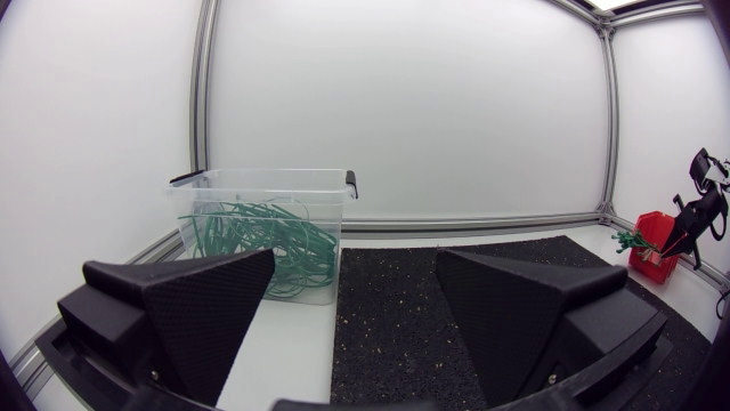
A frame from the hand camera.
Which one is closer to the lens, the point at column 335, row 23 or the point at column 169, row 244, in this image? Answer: The point at column 169, row 244.
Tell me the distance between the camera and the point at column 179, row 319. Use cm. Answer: 4.5 cm.
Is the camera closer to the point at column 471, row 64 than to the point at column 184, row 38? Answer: No.
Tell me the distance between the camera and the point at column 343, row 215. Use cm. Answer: 64.2 cm.
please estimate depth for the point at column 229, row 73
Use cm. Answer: 56.9 cm.
